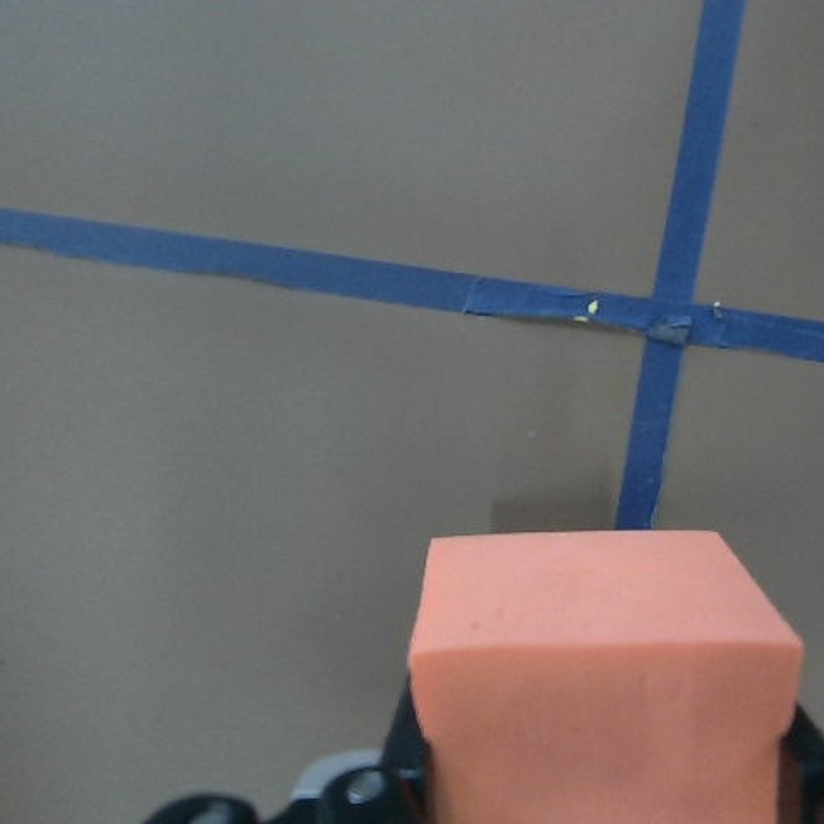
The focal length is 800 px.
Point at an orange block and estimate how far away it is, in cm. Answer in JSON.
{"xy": [606, 677], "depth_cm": 11.5}
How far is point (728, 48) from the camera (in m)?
0.195
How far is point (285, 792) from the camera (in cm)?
20.6
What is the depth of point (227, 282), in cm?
20.1
